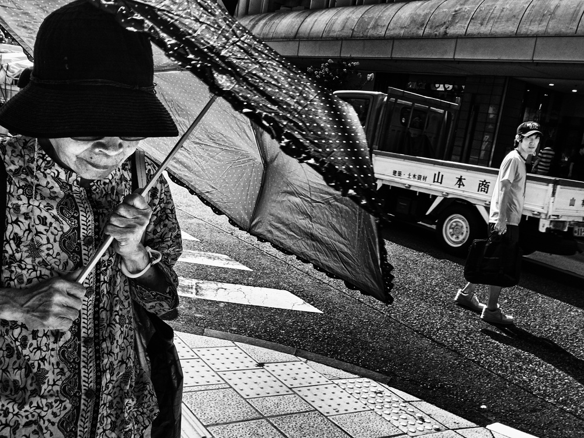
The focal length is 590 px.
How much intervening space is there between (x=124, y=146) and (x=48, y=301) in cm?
40

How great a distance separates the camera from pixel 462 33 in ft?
50.9

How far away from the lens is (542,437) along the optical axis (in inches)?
155

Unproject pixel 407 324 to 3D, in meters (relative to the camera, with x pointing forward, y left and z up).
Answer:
(5.87, -1.15, -1.06)

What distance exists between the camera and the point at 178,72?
2031mm

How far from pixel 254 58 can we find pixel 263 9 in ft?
86.0

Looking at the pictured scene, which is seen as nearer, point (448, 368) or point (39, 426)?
point (39, 426)

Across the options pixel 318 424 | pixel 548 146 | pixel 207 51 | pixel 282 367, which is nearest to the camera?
pixel 207 51

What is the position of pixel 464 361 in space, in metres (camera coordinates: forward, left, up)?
(5.14, -1.51, -1.25)

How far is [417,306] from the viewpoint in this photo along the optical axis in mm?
6473

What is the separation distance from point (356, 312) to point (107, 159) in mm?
4873

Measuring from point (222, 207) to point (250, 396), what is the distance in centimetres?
189

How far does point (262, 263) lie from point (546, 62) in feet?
34.3

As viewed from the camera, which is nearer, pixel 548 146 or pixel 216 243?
pixel 216 243

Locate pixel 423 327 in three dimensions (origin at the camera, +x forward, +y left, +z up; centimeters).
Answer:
(583, -130, -108)

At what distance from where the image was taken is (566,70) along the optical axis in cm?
1459

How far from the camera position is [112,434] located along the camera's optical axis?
1.55 m

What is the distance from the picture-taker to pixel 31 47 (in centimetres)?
187

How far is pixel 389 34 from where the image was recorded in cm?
1770

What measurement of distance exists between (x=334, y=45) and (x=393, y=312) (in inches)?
610

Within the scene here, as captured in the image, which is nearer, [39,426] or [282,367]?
[39,426]

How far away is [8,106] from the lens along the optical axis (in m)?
1.34

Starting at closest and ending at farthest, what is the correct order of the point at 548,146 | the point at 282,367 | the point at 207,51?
1. the point at 207,51
2. the point at 282,367
3. the point at 548,146
